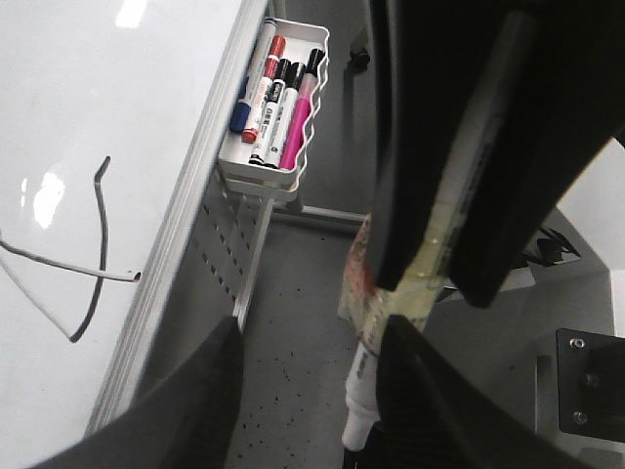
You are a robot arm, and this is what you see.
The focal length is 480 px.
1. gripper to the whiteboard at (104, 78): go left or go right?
Left, that's it.
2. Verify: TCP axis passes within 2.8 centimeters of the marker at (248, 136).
No.
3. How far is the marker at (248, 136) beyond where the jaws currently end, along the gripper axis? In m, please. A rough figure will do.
Estimated 0.41 meters.
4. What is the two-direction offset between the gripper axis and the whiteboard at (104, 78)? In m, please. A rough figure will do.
You'd move 0.12 meters to the left and 0.05 meters up.
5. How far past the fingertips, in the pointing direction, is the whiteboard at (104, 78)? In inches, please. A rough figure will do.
8 inches or so.
